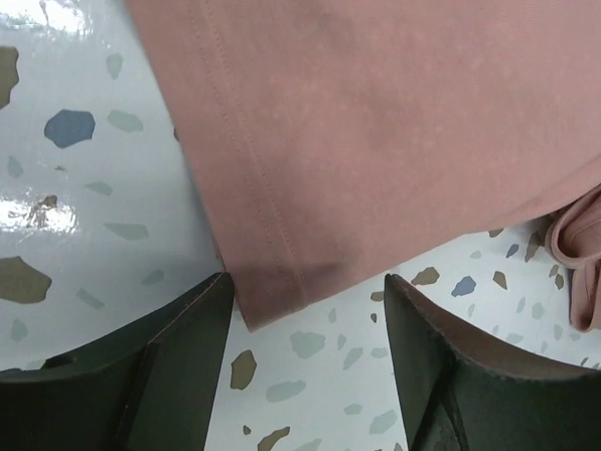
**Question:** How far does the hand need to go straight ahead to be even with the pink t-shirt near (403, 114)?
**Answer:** Roughly 0.063m.

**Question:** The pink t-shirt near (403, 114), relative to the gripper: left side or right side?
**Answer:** For the pink t-shirt near (403, 114), it's right.

